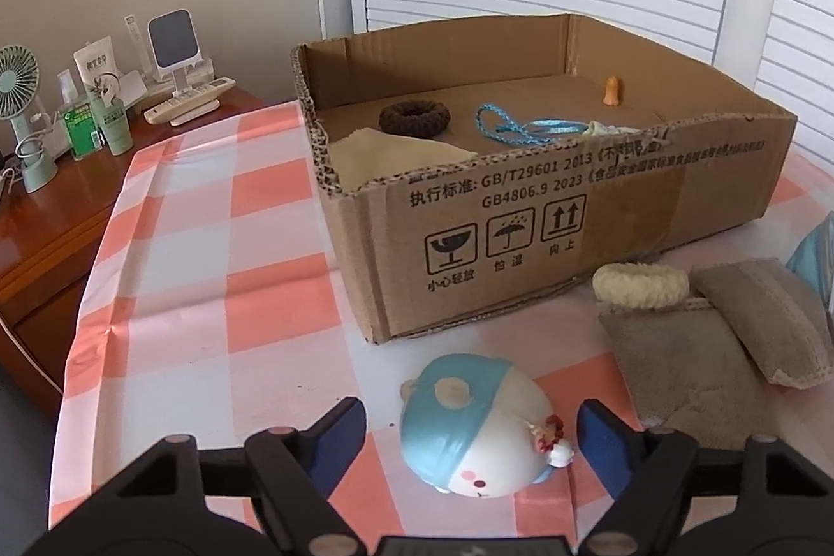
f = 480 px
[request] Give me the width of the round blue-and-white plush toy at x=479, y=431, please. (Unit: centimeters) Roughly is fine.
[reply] About 4 cm.
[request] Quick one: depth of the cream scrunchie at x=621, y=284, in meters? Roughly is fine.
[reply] It's roughly 0.19 m from the lens.
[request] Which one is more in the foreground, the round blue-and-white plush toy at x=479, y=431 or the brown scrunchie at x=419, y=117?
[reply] the round blue-and-white plush toy
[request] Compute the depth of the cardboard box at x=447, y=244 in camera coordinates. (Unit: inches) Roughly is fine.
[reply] It's about 7 in away.
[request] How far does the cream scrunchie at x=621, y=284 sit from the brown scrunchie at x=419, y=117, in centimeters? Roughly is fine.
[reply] approx 17 cm
